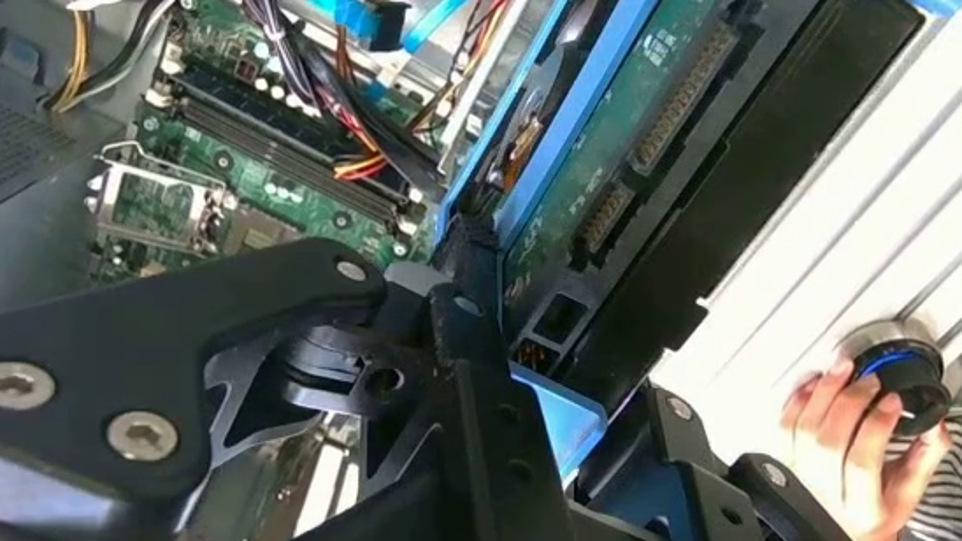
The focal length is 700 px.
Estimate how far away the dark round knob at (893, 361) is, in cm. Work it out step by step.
Physical span ≈ 7.6 cm
Endpoints: (865, 324), (938, 421)
Span in the image = sqrt((938 - 865)^2 + (421 - 324)^2) = 121 px
Depth = focal length * physical span / span in the image = 700 * 7.6 / 121 = 44.0 cm
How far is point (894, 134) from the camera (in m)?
0.40
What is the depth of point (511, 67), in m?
0.25
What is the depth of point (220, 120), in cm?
37.6
